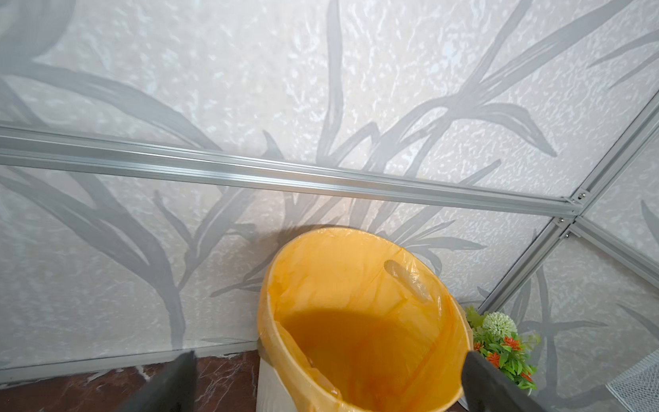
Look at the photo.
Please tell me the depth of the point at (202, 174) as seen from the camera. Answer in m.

About 0.318 meters.

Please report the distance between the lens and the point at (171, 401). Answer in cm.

About 7.7 centimeters.

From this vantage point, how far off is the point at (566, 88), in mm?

About 446 millimeters.

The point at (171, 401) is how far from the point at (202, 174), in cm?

About 27.7 centimeters.

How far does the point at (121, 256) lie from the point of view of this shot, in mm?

About 387 millimeters.

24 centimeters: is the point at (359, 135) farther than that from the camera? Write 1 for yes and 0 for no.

1

